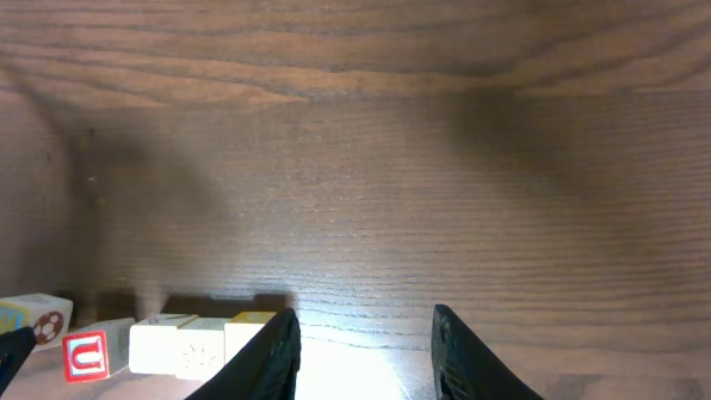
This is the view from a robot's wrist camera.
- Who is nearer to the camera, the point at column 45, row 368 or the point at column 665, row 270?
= point at column 665, row 270
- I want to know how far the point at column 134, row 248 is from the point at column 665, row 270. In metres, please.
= 0.355
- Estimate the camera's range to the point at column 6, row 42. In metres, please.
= 0.292
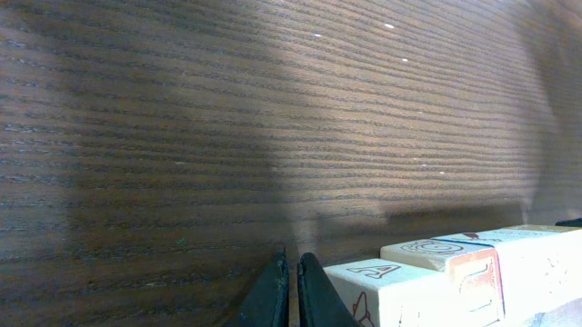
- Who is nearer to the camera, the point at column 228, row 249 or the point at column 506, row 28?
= point at column 228, row 249
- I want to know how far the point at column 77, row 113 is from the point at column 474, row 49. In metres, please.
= 0.205
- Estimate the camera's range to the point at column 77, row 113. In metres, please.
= 0.077
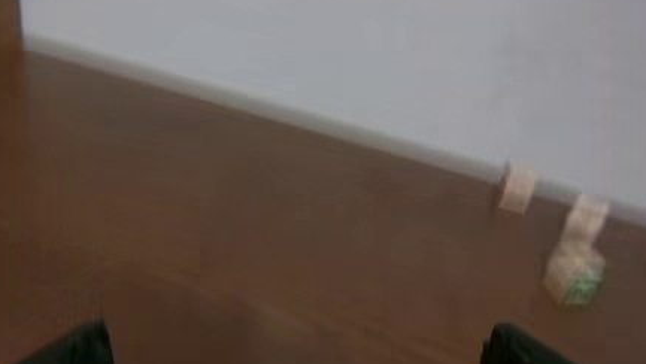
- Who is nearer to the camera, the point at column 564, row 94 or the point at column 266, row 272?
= point at column 266, row 272
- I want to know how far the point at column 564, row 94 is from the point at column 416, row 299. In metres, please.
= 0.327
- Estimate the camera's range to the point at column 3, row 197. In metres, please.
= 0.371
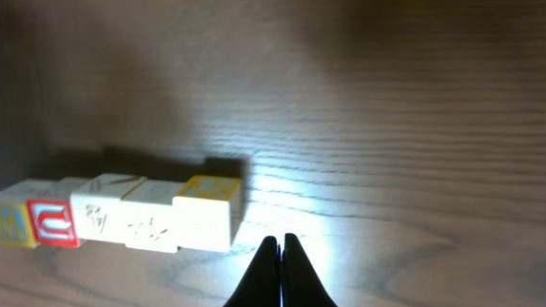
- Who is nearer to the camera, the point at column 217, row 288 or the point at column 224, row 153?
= point at column 224, row 153
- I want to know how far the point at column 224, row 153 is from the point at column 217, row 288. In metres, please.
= 0.099
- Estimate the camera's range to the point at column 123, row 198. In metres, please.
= 0.170
